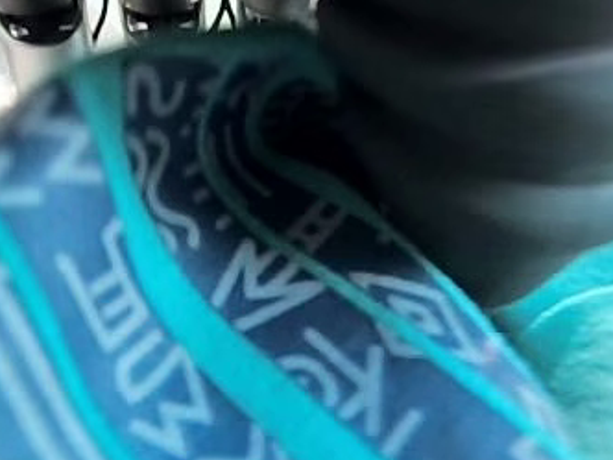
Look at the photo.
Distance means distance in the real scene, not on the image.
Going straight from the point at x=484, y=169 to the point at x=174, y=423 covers 4.8 cm.
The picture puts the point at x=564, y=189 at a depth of 7.5 cm.
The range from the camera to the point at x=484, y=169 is 7.3 cm.
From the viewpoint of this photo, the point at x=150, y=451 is 6.0 cm away.
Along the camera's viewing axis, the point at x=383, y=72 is 6.7 cm out.
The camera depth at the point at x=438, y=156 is 7.3 cm.
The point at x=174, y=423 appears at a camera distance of 6.2 cm.
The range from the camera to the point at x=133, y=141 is 7.0 cm.
